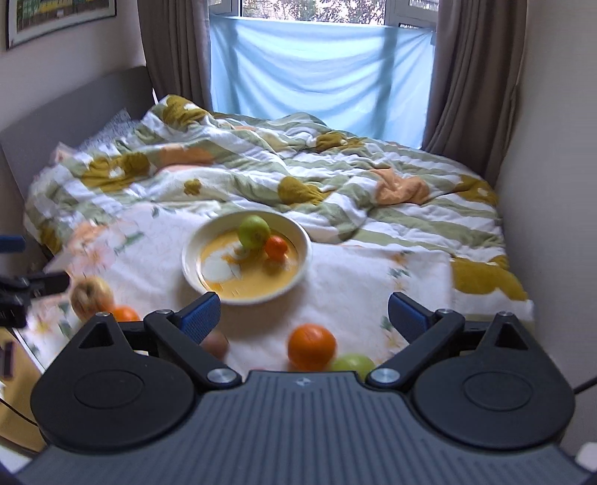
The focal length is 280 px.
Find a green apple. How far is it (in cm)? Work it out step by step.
Position in the image: (253, 233)
Endpoints: (244, 246), (262, 219)
Span in pixels = √((262 - 244)² + (246 - 219)²) = 32 px
Real span ≈ 5.1 cm
Depth = focal length · real span / span in pixels = 280 · 5.1 / 32 = 44.6 cm
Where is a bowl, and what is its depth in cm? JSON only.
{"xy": [224, 223], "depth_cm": 46.9}
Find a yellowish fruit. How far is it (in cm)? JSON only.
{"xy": [92, 295], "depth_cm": 29.7}
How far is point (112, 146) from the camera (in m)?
1.013
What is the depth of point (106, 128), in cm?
116.8
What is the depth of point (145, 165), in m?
0.991
